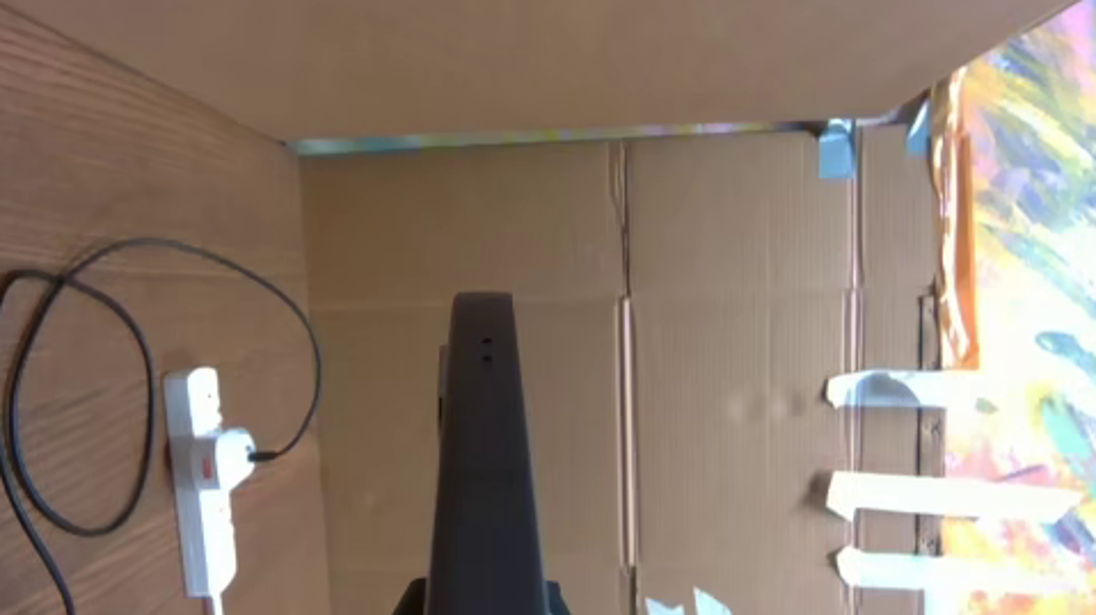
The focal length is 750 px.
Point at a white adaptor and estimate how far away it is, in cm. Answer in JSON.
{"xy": [211, 451], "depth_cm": 64.2}
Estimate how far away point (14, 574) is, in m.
0.460
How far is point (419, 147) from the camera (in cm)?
101.4
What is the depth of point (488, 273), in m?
1.022
